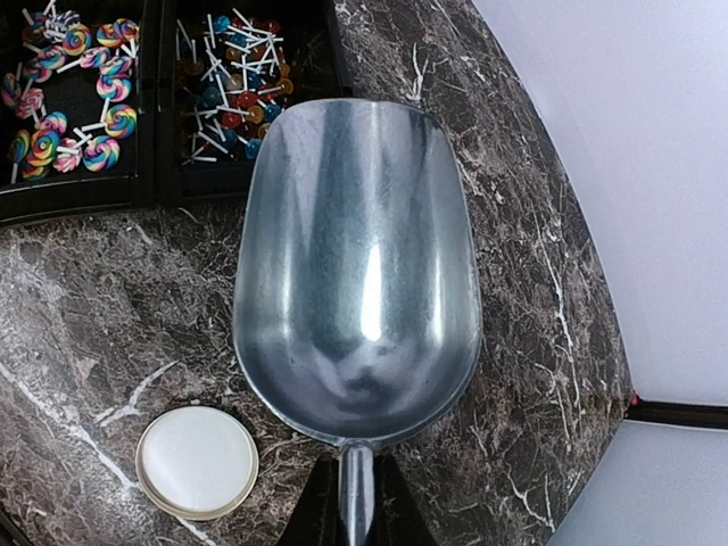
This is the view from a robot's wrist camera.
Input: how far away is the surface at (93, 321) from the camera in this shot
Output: 21.4 centimeters
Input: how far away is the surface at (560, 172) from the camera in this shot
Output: 47.7 centimeters
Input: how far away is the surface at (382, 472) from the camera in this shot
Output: 7.9 centimeters
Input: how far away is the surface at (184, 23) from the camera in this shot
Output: 24.5 centimeters
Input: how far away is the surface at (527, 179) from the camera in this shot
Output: 43.4 centimeters
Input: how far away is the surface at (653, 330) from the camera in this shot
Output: 50.6 centimeters
